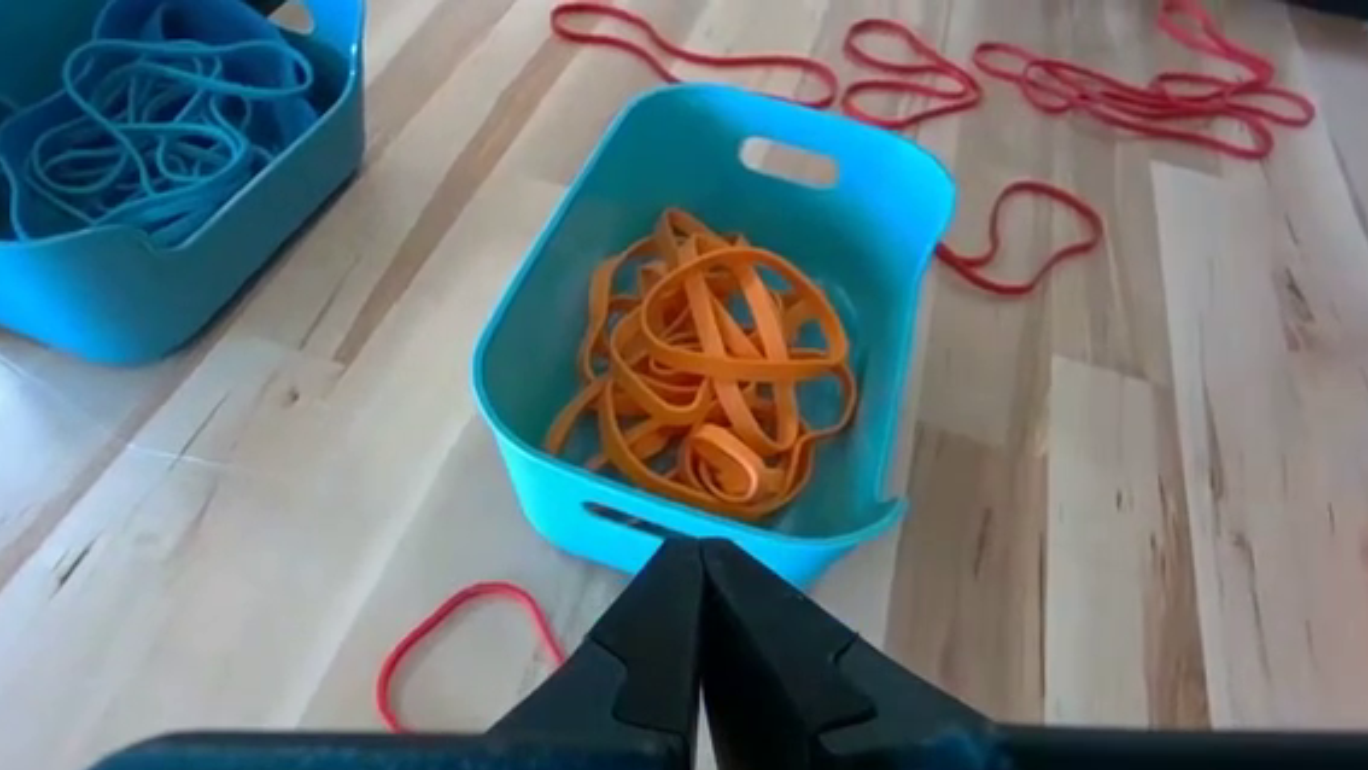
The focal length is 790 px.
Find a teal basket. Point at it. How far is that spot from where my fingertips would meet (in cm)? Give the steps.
Where the fingertips would meet: pixel (705, 578), depth ≈ 11.0 cm
Teal basket: pixel (860, 228), depth ≈ 26.1 cm
Ahead = object depth − fingertip depth = 26.1 − 11.0 = 15.1 cm
Right of the fingertips ≈ 6.6 cm
Down from the fingertips ≈ -9.0 cm
Total distance = √(ahead² + right² + down²) = √(15.1² + 6.6² + (-9.0)²) = 18.8 cm
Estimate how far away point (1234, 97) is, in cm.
38.8
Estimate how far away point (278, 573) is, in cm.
20.8
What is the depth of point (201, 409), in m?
0.236
